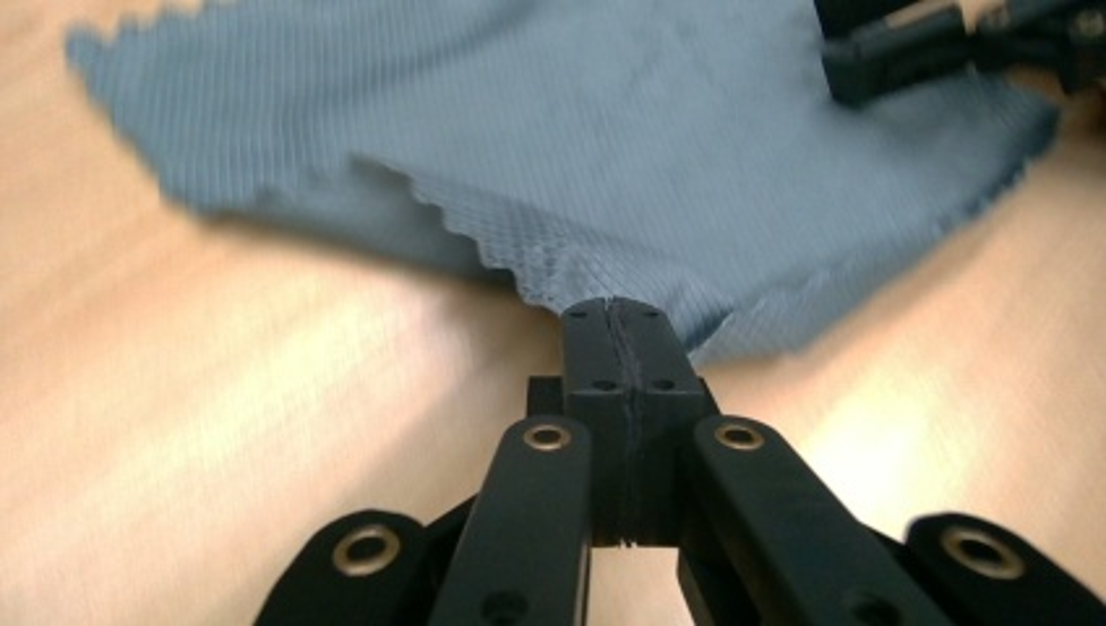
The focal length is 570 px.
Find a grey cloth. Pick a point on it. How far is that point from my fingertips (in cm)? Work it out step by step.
Where the fingertips would meet: at (601, 351), depth ≈ 11.4 cm
Grey cloth: at (611, 136), depth ≈ 19.1 cm
Ahead = object depth - fingertip depth = 19.1 - 11.4 = 7.7 cm
Right of the fingertips ≈ 1.0 cm
Down from the fingertips ≈ -6.7 cm
Straight-line distance = √(ahead² + right² + down²) = √(7.7² + 1.0² + (-6.7)²) = 10.3 cm
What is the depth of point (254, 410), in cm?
14.4
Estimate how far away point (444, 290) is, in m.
0.162
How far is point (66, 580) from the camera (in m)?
0.125
